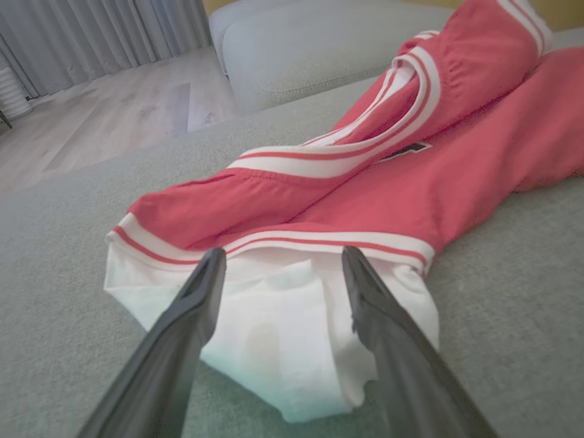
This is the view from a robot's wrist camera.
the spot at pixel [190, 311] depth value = 7.8 cm
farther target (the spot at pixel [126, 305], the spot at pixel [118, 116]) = The spot at pixel [118, 116]
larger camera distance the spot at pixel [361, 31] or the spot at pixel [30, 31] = The spot at pixel [30, 31]
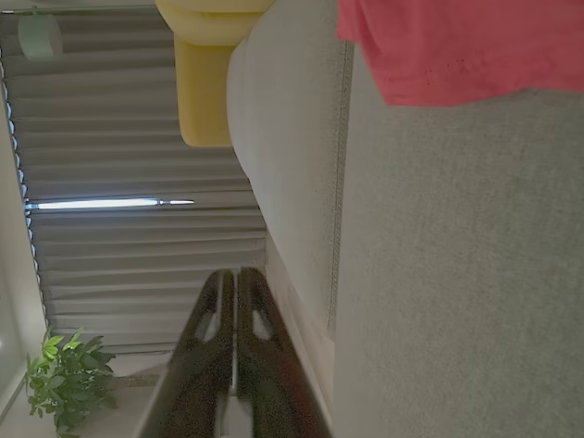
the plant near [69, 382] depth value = 307.2 cm
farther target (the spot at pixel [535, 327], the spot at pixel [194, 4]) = The spot at pixel [194, 4]
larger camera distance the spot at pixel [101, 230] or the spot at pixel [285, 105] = The spot at pixel [101, 230]
